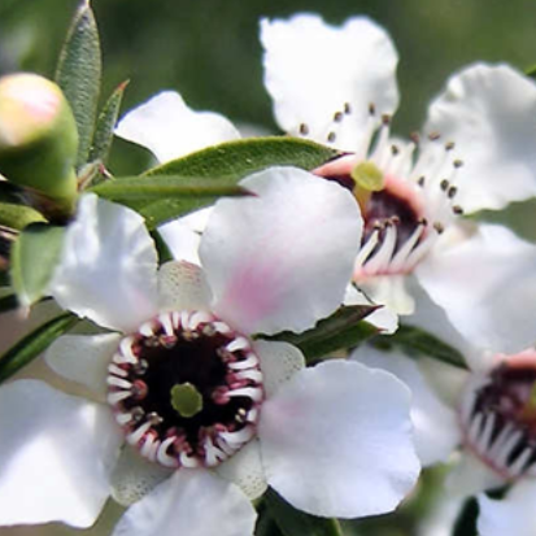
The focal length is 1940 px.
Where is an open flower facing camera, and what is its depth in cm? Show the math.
Pixel: (195, 402)
Opposite edges: (90, 523), (354, 208)
Span in pixels = sqrt((354 - 90)**2 + (523 - 208)**2) = 411 px
True span ~ 1.4 cm
Depth = focal length * true span / span in pixels = 1940 * 1.4 / 411 = 6.6 cm
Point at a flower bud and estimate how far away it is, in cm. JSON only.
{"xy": [29, 138], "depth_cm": 6.1}
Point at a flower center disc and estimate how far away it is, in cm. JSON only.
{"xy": [186, 389], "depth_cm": 6.7}
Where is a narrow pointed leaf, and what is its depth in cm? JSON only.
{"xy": [248, 158], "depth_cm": 6.4}
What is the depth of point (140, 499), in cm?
6.7
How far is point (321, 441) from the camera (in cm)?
6.5
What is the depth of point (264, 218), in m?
0.06
